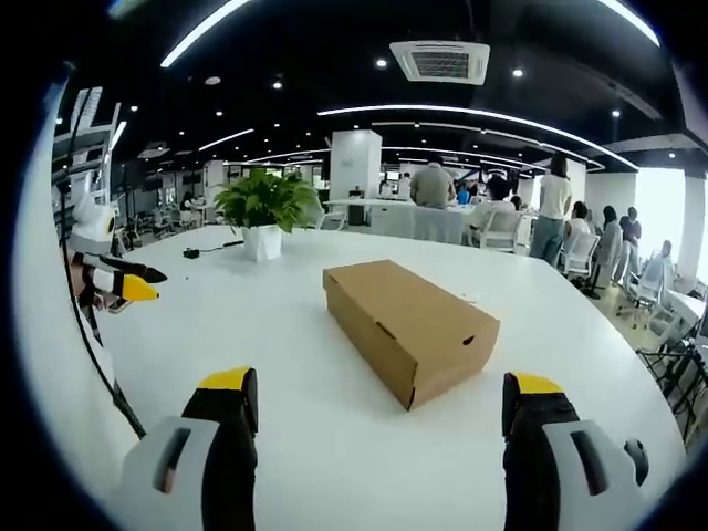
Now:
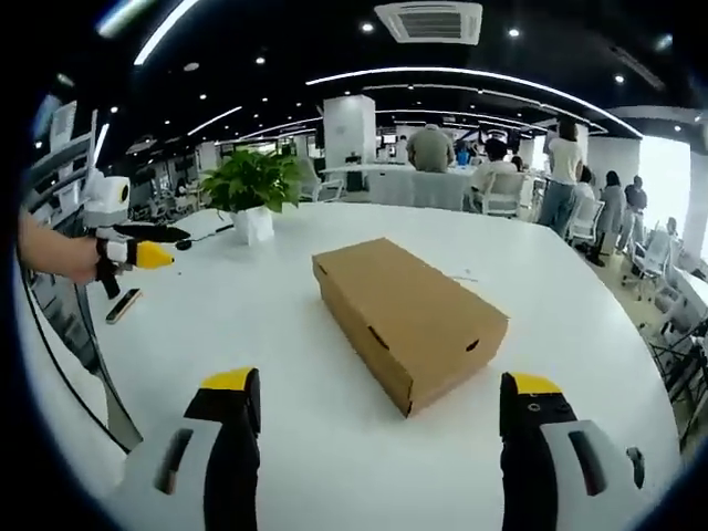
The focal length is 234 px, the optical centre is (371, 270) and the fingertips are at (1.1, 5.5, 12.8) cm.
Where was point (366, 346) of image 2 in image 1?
[371, 345]
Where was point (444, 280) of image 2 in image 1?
[441, 292]
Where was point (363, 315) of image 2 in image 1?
[371, 314]
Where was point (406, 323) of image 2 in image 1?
[409, 320]
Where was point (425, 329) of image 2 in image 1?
[426, 325]
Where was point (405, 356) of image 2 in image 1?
[410, 343]
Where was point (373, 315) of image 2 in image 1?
[380, 313]
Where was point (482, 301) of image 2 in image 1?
[475, 308]
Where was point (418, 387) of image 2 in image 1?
[423, 371]
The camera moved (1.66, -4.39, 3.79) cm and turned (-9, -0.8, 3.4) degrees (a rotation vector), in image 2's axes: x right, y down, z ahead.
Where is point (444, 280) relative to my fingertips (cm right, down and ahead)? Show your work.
In image 1: (441, 292)
Lens distortion: small
Without the rotation = (441, 292) rotated by (9, 0.8, -3.4) degrees = (445, 251)
Shift in y = 251 - 280 = -29 px
Pixels from centre = 251 - 270 = -19 px
Depth = (focal length * move down - pixels from centre * move ahead) / shift = (234 * (-4.39) - (-19) * 3.79) / (-29) = (-1027.26 - (-72.01)) / (-29) = -955.25 / (-29) = 32.9 cm
Right of the camera ~ 10.7 cm
Down from the camera ~ 1.5 cm
Offset = (right, down, depth) - fingertips = (10.7, 1.5, 32.9) - (1.1, 5.5, 12.8) = (9.6, -4.0, 20.1) cm
If I closed now, would that point be between the fingertips? no
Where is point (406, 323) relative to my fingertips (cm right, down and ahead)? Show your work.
In image 1: (409, 320)
Lens distortion: small
Without the rotation = (409, 320) rotated by (9, 0.8, -3.4) degrees = (413, 280)
Shift in y = 280 - 323 = -43 px
Pixels from centre = 280 - 270 = 10 px
Depth = (focal length * move down - pixels from centre * move ahead) / shift = (234 * (-4.39) - 10 * 3.79) / (-43) = (-1027.26 - 37.9) / (-43) = -1065.16 / (-43) = 24.8 cm
Right of the camera ~ 3.9 cm
Down from the camera ~ 5.8 cm
Offset = (right, down, depth) - fingertips = (3.9, 5.8, 24.8) - (1.1, 5.5, 12.8) = (2.8, 0.3, 12.0) cm
If I closed now, would that point be between the fingertips? no
